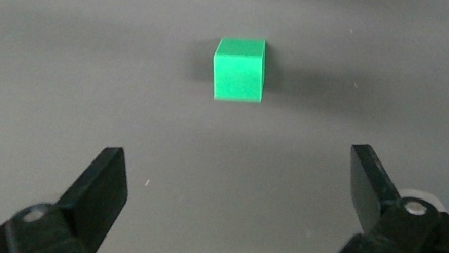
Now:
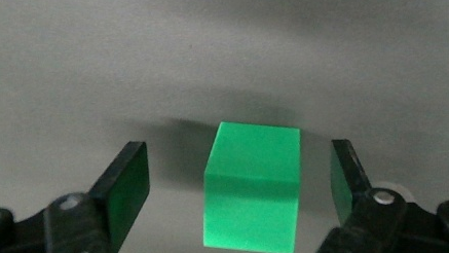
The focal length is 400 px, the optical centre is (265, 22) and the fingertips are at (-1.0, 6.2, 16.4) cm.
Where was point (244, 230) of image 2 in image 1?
[236, 86]
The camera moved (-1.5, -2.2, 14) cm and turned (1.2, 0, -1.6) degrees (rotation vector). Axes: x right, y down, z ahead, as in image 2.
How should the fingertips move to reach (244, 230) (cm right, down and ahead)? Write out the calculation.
Same point in image 1: (236, 86)
Lens distortion: small
With the camera's turn undone = (236, 86) rotated by (-1.2, 0, 1.6) degrees = (234, 94)
Disparity in y = 94 - 230 = -136 px
Pixels from centre = 94 - 22 = 72 px
Depth = (focal length * move down - pixels from centre * move ahead) / disparity = (400 * (-2.2) - 72 * 14) / (-136) = (-880 - 1008) / (-136) = -1888 / (-136) = 13.9 cm
Right of the camera = (x - centre x) * depth / focal length = (244 - 265) * 13.9 / 400 = -0.7 cm
Down from the camera = (y - centre y) * depth / focal length = (230 - 22) * 13.9 / 400 = 7.2 cm
Offset = (right, down, depth) - fingertips = (-0.7, 7.2, 13.9) - (-1.0, 6.2, 16.4) = (0.3, 1.0, -2.5) cm
Would the fingertips close on that exact spot? maybe
